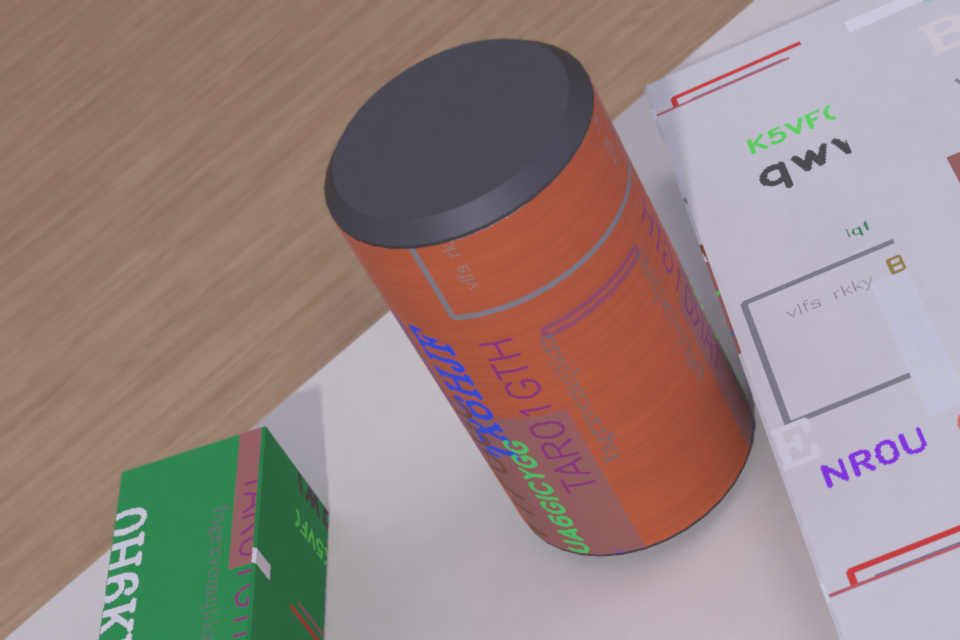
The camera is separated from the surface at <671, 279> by 493 millimetres.
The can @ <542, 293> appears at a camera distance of 464 millimetres.
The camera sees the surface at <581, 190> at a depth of 457 millimetres.
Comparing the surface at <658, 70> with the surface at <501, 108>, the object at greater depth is the surface at <658, 70>.
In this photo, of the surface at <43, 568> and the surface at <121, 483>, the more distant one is the surface at <43, 568>.
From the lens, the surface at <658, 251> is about 487 millimetres away.
